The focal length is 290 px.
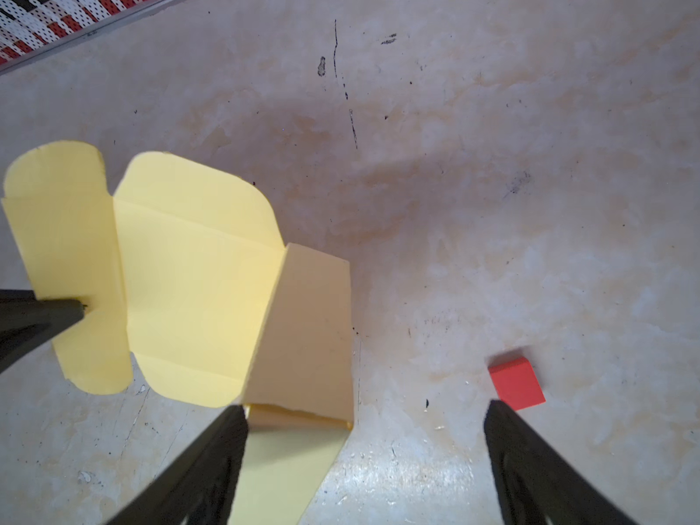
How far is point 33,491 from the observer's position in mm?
375

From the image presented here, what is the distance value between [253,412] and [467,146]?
259mm

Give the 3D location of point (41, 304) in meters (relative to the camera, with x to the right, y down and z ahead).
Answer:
(-0.178, 0.023, 0.179)

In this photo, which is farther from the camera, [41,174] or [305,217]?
[305,217]

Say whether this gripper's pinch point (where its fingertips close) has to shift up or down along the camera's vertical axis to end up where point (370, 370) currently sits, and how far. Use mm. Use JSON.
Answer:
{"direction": "down", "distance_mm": 43}

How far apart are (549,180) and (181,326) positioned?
306mm

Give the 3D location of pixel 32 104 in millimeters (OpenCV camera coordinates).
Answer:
(-481, -225, 466)

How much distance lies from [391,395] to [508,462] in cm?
19.5

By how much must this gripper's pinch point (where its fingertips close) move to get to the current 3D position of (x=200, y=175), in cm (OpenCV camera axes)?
(-8.9, -9.6, 7.8)

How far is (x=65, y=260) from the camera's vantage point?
0.17m

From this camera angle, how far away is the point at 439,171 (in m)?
0.27

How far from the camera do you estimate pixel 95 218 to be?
0.557 ft

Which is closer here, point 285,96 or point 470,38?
point 470,38

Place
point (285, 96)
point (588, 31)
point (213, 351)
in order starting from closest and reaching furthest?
1. point (213, 351)
2. point (588, 31)
3. point (285, 96)

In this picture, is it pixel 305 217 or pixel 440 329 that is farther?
pixel 305 217

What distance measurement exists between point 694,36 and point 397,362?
1.130 ft

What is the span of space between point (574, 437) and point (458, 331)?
108 millimetres

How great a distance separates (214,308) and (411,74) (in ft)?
0.88

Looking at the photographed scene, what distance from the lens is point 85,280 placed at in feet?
0.61

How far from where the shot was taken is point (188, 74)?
0.38 metres

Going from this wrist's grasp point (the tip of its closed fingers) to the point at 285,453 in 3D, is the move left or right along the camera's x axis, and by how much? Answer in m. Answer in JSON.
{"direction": "left", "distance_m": 0.026}

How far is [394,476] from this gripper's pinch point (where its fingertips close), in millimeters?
202

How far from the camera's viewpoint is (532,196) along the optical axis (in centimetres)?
24.2

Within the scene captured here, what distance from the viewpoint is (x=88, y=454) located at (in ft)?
1.17

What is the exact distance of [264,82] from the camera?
1.111ft

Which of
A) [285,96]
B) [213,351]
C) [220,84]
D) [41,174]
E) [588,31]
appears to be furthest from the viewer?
[220,84]

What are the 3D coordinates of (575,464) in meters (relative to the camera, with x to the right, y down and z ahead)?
(0.169, 0.141, 0.214)
